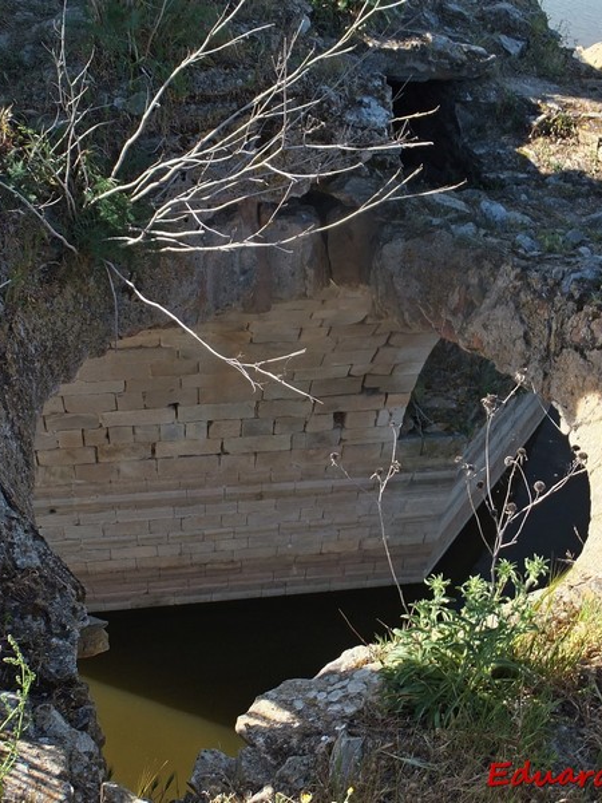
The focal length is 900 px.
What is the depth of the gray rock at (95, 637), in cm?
329.1
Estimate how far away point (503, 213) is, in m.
5.332
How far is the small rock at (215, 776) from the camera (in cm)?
277.0
